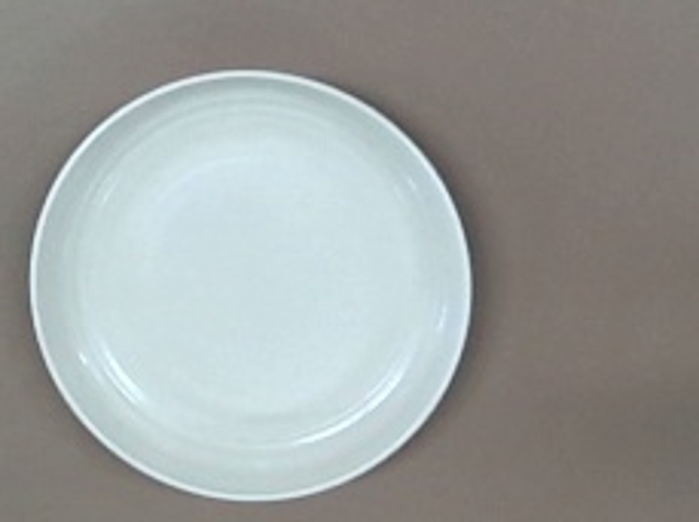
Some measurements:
Hey, how wide's the plate at <251, 264> (mm)? Answer in JSON.

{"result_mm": 199}

Distance of the plate at <251, 264> from the lens (mm)? Answer in JSON.

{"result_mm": 552}

